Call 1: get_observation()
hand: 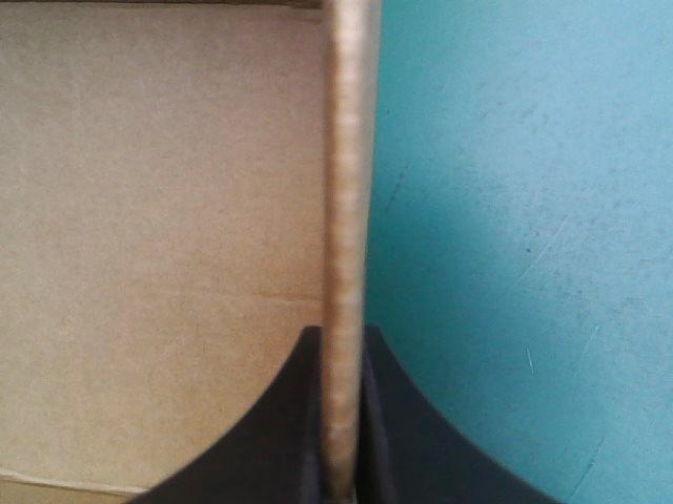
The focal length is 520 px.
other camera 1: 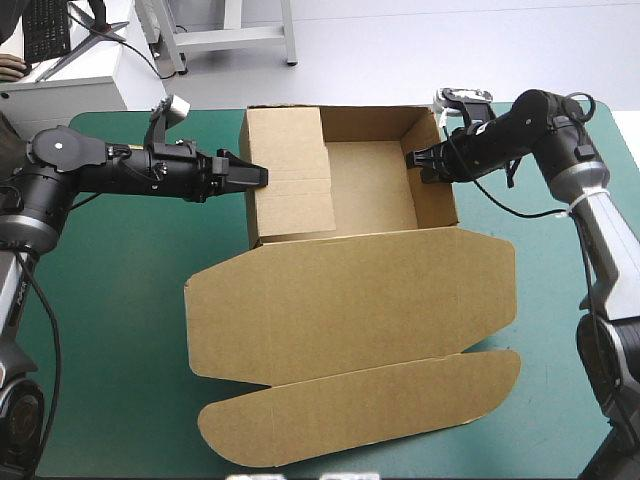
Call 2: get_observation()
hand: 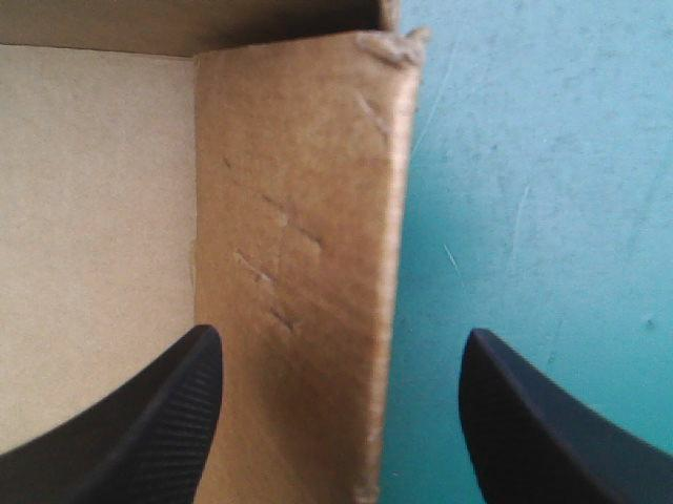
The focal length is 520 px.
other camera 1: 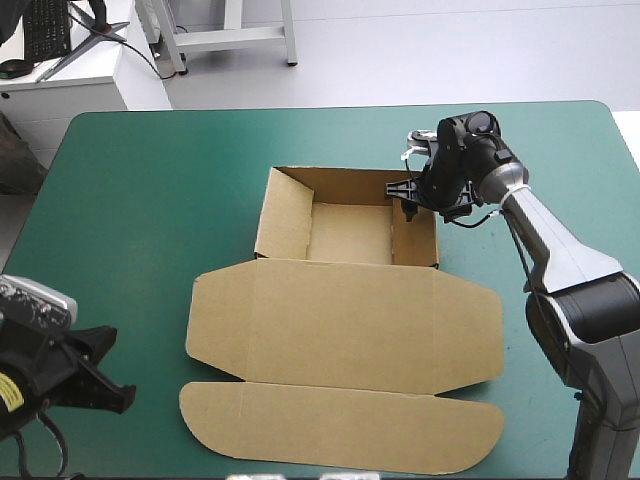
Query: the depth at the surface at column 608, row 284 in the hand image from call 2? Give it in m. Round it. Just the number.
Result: 0.19
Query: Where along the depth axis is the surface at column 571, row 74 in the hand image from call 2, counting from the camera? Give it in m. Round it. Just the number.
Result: 0.18
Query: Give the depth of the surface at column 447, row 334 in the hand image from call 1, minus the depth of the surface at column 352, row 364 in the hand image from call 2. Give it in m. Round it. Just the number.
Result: 0.19
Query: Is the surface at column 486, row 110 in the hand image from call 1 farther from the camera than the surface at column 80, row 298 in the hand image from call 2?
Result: yes
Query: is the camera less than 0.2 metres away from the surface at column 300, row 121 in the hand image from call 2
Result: yes
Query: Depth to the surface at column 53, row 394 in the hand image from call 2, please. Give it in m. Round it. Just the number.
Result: 0.21
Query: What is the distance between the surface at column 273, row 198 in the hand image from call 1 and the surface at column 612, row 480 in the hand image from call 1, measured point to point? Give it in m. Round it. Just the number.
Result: 0.21
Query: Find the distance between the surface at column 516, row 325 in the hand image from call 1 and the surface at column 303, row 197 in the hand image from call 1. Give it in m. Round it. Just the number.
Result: 0.16
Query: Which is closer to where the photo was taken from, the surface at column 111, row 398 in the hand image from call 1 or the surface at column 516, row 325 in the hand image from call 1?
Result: surface at column 111, row 398 in the hand image from call 1
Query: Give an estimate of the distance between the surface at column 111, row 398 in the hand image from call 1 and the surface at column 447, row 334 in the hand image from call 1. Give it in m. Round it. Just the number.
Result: 0.17
